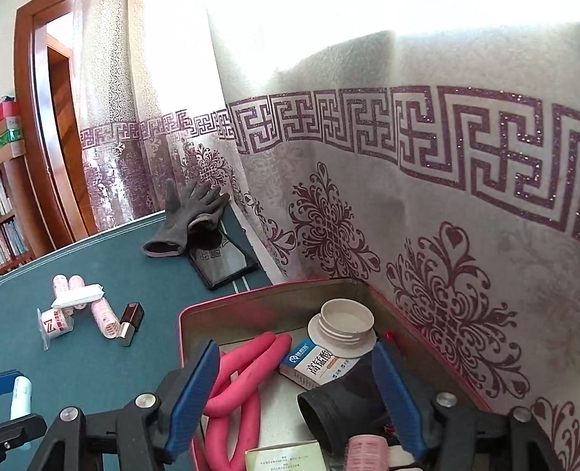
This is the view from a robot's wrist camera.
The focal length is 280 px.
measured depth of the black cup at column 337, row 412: 5.7 inches
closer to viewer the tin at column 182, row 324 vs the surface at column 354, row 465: the surface at column 354, row 465
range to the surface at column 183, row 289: 14.3 inches
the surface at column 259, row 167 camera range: 9.7 inches
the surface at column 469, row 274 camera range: 5.0 inches
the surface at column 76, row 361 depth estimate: 9.9 inches
